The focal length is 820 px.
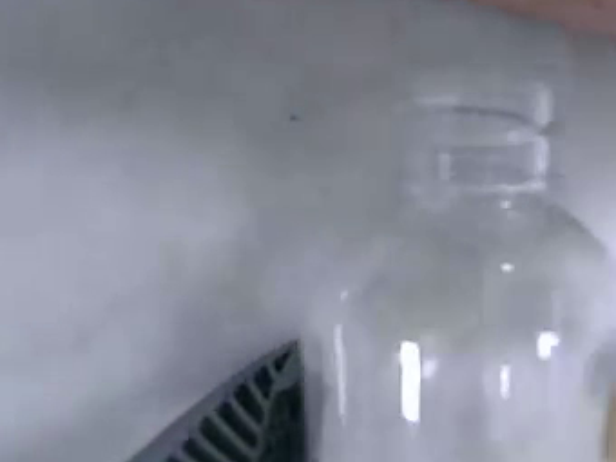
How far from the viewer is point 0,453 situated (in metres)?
0.130

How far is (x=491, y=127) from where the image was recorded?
12.6 cm

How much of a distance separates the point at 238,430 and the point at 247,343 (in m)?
0.023

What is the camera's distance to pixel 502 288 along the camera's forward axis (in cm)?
11.1

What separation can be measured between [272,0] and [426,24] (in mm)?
24

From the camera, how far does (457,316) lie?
0.109 m

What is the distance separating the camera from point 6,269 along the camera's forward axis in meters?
0.125

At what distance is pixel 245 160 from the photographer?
0.124m

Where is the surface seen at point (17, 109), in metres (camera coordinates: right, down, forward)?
(-0.040, -0.017, 0.120)

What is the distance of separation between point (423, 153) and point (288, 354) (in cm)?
3.8

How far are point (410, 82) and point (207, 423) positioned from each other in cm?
5.9

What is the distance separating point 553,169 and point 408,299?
0.037 metres

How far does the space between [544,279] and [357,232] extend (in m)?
0.031

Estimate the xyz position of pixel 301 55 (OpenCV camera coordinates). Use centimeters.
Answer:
(-0.1, -2.6, 12.2)

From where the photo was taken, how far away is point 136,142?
0.398 feet

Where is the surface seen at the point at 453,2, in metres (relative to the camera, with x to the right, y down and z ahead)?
(0.022, -0.035, 0.124)

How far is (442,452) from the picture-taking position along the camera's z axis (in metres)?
0.111

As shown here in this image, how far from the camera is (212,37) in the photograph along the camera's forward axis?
12.0cm
